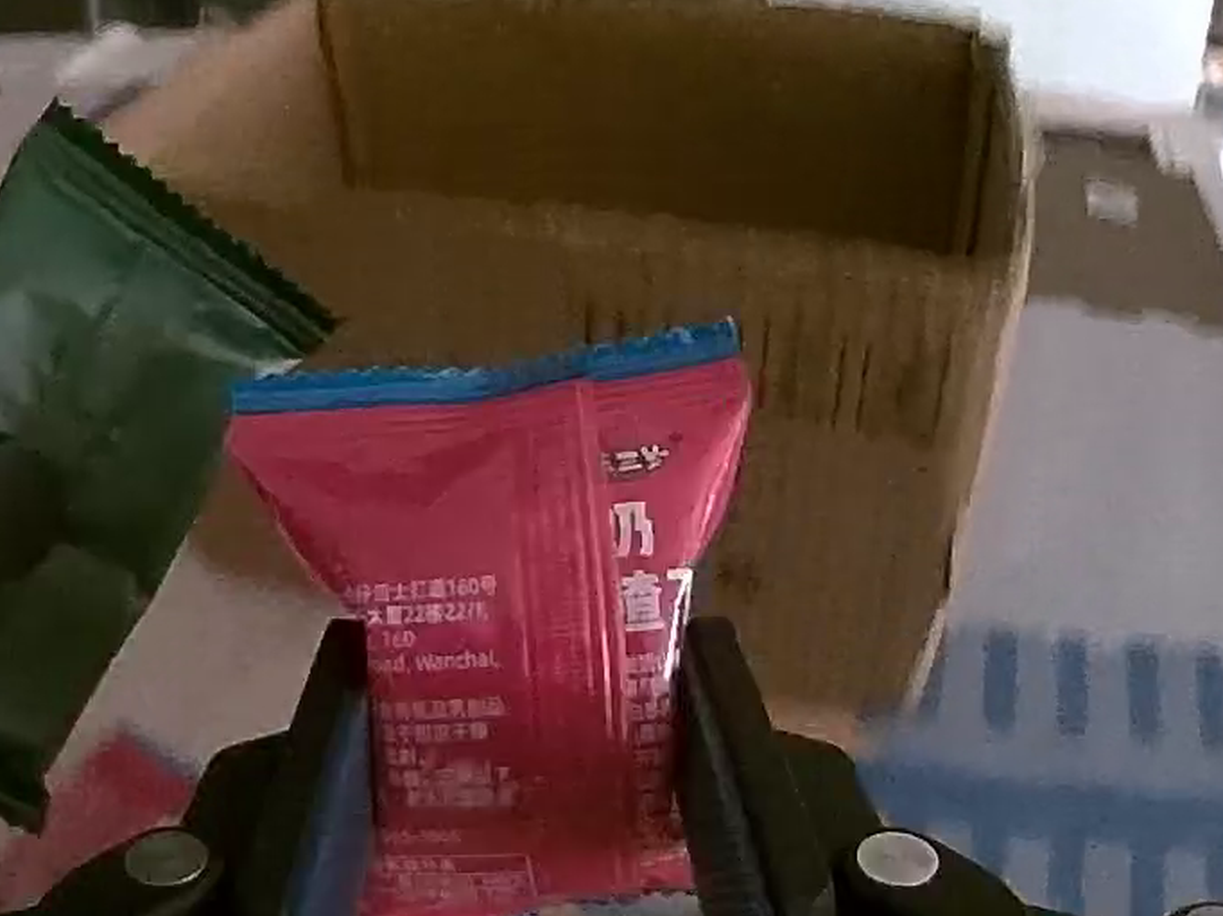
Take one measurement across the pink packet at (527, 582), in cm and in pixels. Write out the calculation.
Physical size ≈ 5.9 cm
Endpoints: (478, 368), (601, 901)
Size in pixels = sqrt((601 - 478)^2 + (901 - 368)^2) = 547 px
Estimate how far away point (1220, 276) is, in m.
0.451
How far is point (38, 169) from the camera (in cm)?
13.6
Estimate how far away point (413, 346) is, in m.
0.259
